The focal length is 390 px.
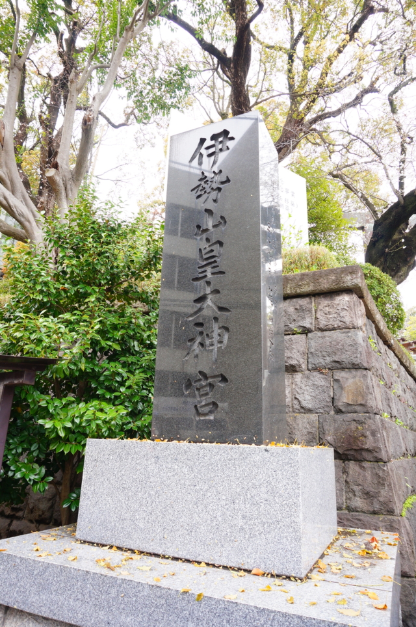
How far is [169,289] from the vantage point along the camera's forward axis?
2949 mm

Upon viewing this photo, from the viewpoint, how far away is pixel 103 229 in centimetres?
372

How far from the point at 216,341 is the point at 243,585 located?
4.46 feet

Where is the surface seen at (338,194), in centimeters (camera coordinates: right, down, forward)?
(375, -341, 1120)

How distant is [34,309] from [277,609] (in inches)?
117

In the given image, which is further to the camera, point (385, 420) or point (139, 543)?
point (385, 420)

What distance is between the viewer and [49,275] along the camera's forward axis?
3.52 m

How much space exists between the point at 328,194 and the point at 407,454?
8.01 meters

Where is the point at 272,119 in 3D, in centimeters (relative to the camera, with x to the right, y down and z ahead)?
(181, -549, 1102)

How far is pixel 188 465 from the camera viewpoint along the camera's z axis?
2.12 metres

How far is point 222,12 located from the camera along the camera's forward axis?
8.27 m

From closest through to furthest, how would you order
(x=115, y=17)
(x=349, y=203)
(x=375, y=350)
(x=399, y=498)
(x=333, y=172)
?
(x=399, y=498), (x=375, y=350), (x=115, y=17), (x=333, y=172), (x=349, y=203)

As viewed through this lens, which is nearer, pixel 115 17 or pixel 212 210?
pixel 212 210

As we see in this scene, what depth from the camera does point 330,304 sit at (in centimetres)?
346

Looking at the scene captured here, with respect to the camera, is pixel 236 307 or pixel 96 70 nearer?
pixel 236 307

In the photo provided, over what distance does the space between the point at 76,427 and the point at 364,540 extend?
209 centimetres

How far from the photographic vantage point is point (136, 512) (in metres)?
2.20

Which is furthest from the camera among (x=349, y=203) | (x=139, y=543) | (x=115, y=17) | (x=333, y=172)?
(x=349, y=203)

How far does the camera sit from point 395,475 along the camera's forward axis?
3145 mm

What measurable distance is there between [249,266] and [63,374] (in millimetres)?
1628

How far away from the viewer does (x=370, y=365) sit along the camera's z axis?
10.9 ft

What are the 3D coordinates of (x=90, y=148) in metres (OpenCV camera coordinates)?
(-2.06, -2.88, 6.80)

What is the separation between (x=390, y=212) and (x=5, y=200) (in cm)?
826
